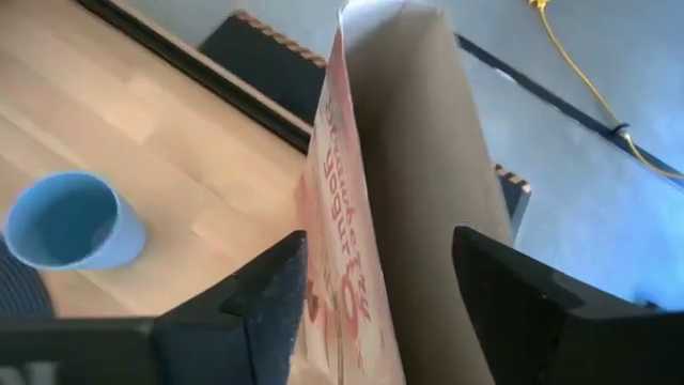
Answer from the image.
How far ahead, along the approach direction, is the light blue cup at pixel (75, 229) from the gripper fingers? A rough figure will do. Don't use digits. -> twenty centimetres
Is the light blue cup at pixel (75, 229) to your left, gripper-wise? Answer yes or no. -> yes
